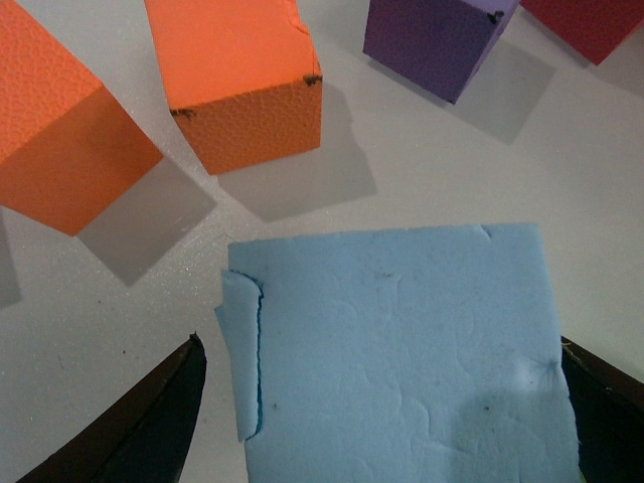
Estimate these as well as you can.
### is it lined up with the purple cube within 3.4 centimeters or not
No

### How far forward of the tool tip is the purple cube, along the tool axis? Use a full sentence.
Moving straight along its axis, the tool tip reaches the level of the purple cube after 13.2 centimeters.

